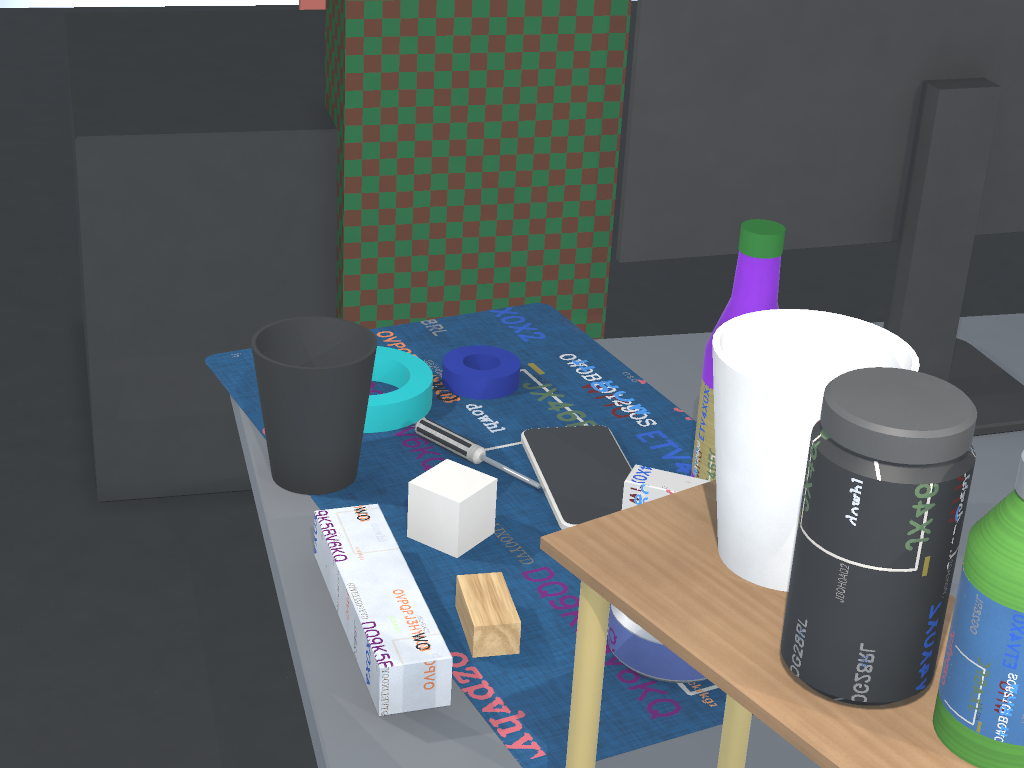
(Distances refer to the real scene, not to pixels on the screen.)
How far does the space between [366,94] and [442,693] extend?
5.149 feet

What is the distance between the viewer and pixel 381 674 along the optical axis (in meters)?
1.028

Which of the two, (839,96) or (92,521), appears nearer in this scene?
(839,96)

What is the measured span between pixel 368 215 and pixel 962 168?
1340 millimetres

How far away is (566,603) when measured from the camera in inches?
45.81

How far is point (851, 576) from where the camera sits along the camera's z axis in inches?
25.97

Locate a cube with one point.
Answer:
(451, 508)

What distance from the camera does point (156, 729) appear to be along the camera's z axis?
88.26 inches

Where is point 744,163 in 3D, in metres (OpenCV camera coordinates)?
(0.179, -0.170, 1.327)

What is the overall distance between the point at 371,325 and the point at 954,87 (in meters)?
1.442

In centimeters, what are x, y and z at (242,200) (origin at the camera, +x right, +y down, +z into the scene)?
(-40.3, -27.4, 257.8)

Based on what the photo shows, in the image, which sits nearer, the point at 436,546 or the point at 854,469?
the point at 854,469

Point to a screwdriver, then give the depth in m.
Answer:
[462,447], 1.330 m

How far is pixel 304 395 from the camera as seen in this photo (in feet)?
4.026

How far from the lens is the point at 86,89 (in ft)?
8.796

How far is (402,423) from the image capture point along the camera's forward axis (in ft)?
4.516

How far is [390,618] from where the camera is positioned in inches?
42.21

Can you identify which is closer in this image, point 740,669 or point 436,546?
point 740,669

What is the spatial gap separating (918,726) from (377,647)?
438mm
